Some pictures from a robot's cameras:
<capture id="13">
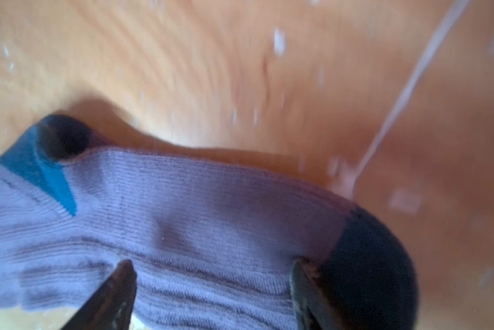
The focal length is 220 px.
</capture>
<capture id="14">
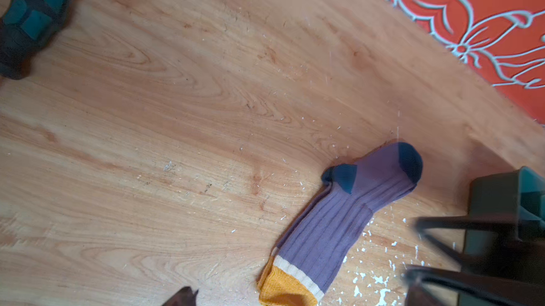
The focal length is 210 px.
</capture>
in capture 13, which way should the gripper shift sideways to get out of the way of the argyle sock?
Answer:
right
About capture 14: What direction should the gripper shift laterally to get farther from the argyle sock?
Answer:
left
